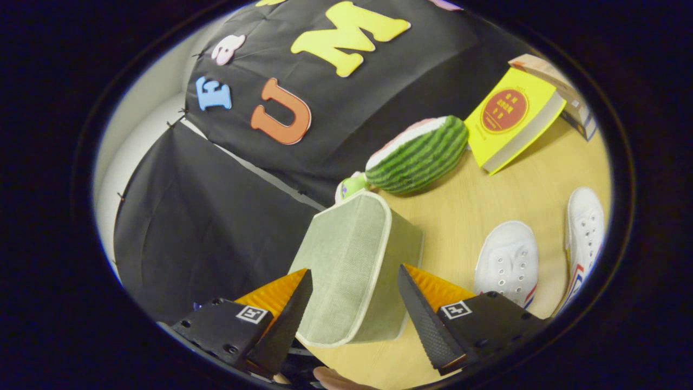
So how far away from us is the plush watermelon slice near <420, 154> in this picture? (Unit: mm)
approximately 332 millimetres
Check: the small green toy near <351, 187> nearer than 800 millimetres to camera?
yes
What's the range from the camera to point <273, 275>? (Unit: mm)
approximately 757 millimetres
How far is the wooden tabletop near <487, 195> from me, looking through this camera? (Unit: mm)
approximately 253 millimetres
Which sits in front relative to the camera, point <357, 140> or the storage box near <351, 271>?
the storage box near <351, 271>
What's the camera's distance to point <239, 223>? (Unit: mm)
approximately 785 millimetres
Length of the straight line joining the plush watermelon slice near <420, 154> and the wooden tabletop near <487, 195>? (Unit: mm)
approximately 169 millimetres
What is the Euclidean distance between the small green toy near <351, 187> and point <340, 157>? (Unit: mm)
approximately 286 millimetres
